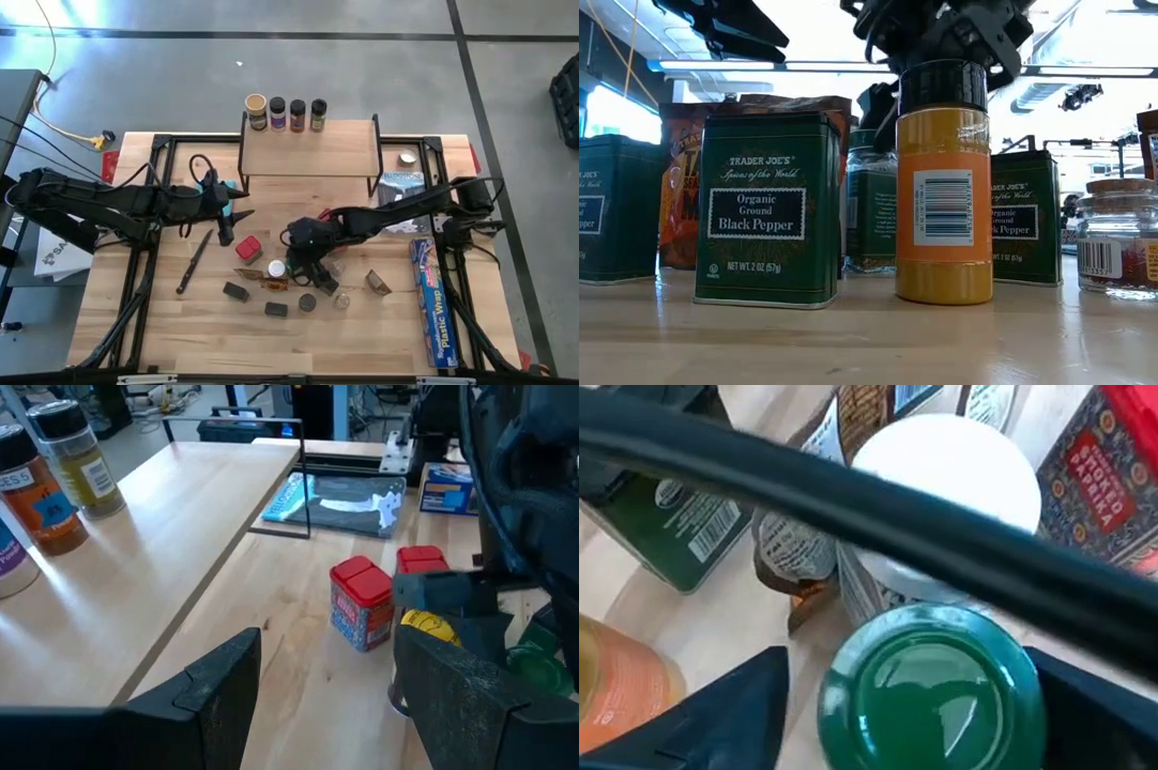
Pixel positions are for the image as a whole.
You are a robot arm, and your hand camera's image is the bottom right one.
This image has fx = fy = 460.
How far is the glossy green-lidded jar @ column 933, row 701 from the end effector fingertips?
0.023 m
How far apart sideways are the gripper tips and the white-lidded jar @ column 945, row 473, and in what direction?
0.009 m to the right
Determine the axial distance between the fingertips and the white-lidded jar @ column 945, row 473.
0.013 m
